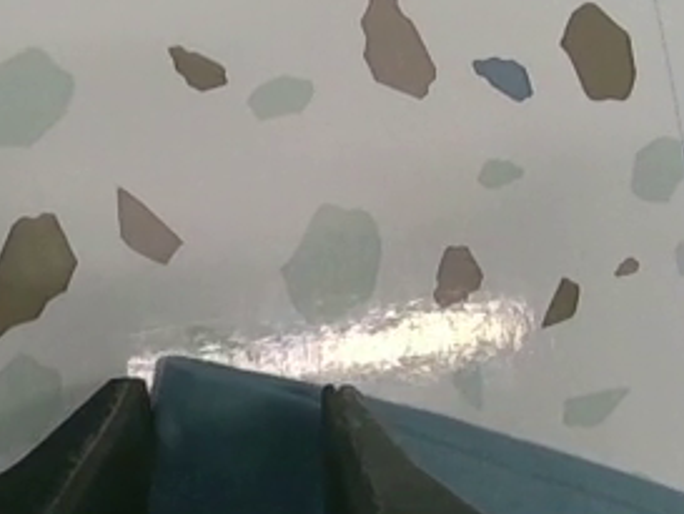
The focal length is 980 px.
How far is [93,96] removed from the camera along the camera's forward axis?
0.15m

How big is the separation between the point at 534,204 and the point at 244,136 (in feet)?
0.18

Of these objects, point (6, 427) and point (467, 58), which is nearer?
point (6, 427)

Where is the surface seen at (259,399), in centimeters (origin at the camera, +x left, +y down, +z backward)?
(1.3, 2.3, -15.6)

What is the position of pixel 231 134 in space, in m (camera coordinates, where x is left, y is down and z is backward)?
(0.018, -0.020, -0.161)

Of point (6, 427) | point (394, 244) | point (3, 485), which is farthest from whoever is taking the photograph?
point (394, 244)

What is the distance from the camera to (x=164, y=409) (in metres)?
0.15

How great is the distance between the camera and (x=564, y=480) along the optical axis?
0.17 metres

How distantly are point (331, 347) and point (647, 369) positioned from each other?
0.06 m

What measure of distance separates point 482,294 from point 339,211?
1.15 inches

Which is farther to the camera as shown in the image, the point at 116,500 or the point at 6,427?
the point at 6,427

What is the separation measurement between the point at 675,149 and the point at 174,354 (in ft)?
0.33

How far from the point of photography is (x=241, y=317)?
0.520 feet

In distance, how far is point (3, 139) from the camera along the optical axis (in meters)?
0.15

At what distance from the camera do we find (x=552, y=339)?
0.17 meters

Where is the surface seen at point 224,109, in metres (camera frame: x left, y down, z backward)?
(0.020, -0.025, -0.162)

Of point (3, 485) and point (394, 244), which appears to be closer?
point (3, 485)

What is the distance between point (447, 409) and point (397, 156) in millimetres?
44

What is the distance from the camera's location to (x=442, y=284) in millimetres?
169

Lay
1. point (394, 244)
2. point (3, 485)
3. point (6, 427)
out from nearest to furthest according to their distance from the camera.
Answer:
point (3, 485)
point (6, 427)
point (394, 244)

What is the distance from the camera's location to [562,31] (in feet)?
0.60

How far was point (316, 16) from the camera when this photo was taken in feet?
0.55

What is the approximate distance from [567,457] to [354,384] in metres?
0.04
